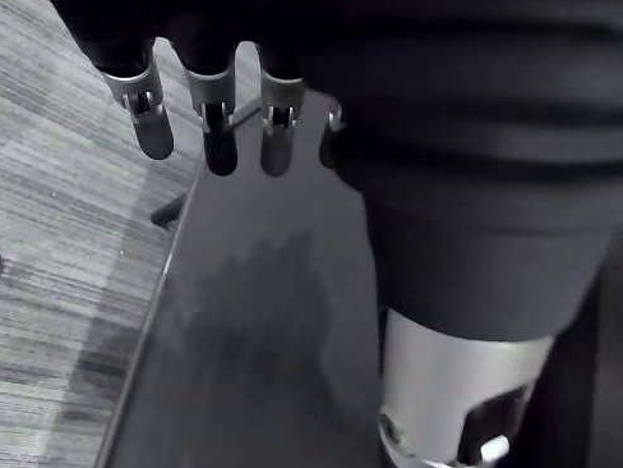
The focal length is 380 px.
Q1. camera to the point at (x=512, y=320) distance pls
Answer in a sentence.
A1. The distance from the camera to the point at (x=512, y=320) is 0.065 metres.

Q2. Measured from the camera, is the point at (x=375, y=449) farther than the point at (x=14, y=281)? Write 1 for yes and 0 for no.
A2. 0

Q3. Could you estimate how far the point at (x=91, y=102) is from the camera? Answer in a sentence.
A3. The camera's distance to the point at (x=91, y=102) comes out to 0.591 metres.

Q4. What is the depth separation between the point at (x=438, y=292) and the point at (x=102, y=296), the farther of the two? Answer in a sentence.
A4. Compared with the point at (x=438, y=292), the point at (x=102, y=296) is farther from the lens by 0.521 metres.

Q5. What's the camera's distance to the point at (x=77, y=238)? Answer in a sentence.
A5. Relative to the camera, the point at (x=77, y=238) sits at a depth of 0.568 metres.

Q6. How much distance lies between the point at (x=512, y=320) and the point at (x=14, y=281), point to point? Answer in a sentence.
A6. Going straight from the point at (x=512, y=320) to the point at (x=14, y=281) covers 0.635 metres.

